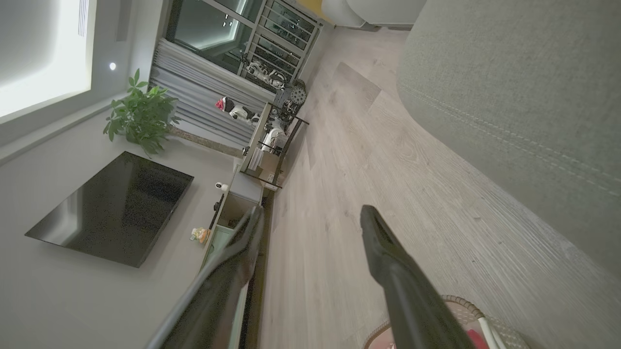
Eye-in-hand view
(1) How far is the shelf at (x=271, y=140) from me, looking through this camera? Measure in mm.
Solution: The shelf at (x=271, y=140) sits about 3094 millimetres away.
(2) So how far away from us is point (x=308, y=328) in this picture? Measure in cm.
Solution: The depth is 105.8 centimetres.
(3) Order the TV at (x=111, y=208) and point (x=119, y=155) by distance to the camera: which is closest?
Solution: The TV at (x=111, y=208).
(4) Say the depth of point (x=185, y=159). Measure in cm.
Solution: Its depth is about 287.6 centimetres.
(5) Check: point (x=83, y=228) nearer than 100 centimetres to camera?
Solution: No.
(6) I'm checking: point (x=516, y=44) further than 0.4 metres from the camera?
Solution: No.
